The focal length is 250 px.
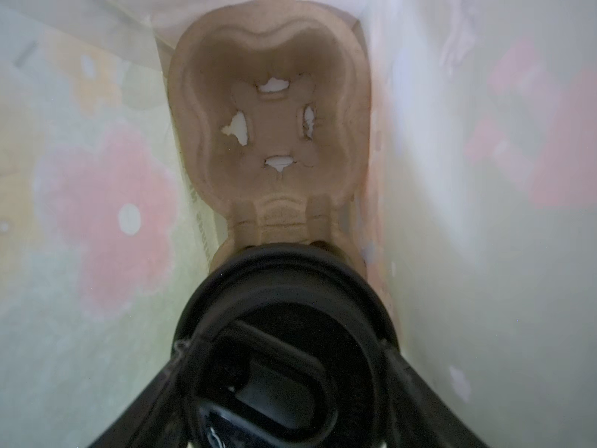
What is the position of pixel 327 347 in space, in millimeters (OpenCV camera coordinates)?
(9, 37, 82)

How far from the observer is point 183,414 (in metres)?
0.066

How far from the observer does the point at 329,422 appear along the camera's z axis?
0.273 feet

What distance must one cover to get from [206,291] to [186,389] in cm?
2.8

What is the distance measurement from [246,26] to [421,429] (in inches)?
6.52

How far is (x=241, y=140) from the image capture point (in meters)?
0.179

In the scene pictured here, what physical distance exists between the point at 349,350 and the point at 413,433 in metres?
0.025

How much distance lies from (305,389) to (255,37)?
6.07 inches

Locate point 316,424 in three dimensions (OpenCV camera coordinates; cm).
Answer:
(0.5, 6.0, 8.4)

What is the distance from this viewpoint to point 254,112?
6.71 inches

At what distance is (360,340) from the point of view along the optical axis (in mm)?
79

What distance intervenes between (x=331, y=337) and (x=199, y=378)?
0.136ft

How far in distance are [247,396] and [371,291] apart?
0.175 ft

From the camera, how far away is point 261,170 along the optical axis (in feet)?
0.598

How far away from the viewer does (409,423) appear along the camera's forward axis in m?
0.062

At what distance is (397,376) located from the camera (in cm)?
7.2

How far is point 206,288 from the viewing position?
0.088 m

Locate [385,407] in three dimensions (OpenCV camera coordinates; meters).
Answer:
(0.022, 0.043, 0.066)

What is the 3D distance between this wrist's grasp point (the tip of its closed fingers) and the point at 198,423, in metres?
0.038
